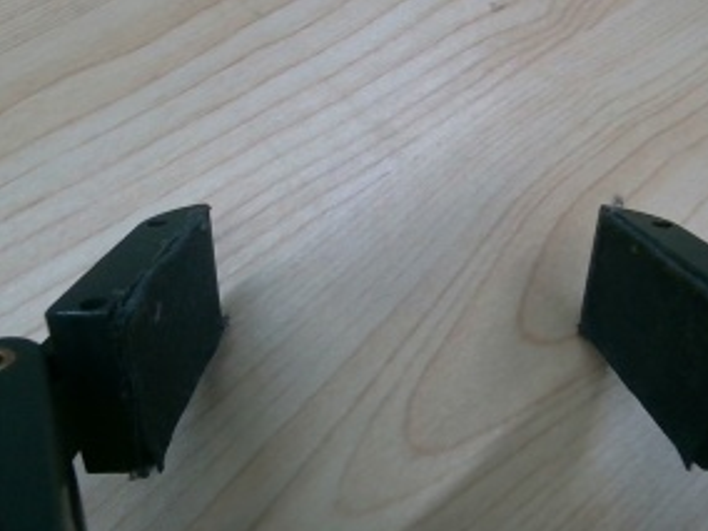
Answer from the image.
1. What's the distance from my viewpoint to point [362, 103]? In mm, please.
136
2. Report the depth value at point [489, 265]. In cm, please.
11.9
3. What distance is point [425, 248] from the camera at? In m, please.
0.121
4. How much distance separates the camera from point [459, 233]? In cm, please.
12.2
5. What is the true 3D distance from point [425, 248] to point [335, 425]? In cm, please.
4.3
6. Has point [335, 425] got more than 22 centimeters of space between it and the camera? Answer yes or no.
No.
